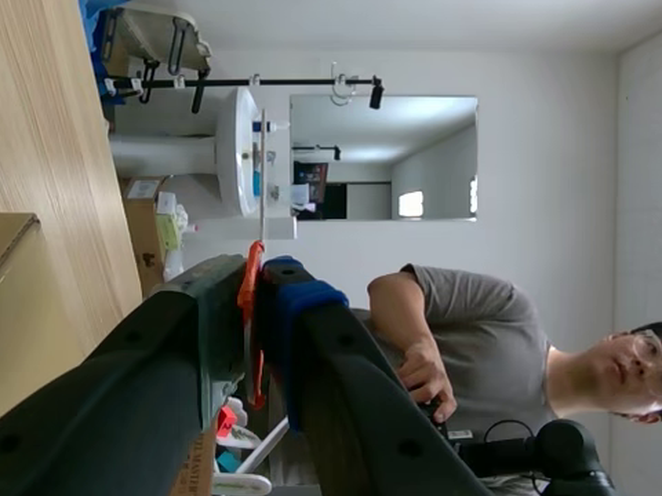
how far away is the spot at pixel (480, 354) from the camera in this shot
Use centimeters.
106.5 centimeters
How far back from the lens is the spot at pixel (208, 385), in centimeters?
10.5 centimeters
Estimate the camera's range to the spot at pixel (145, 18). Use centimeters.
190.9 centimeters
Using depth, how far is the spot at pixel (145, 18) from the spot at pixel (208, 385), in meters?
2.096 meters
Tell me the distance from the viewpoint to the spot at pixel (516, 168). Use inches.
106.2 inches
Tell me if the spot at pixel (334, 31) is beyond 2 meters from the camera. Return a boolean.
True
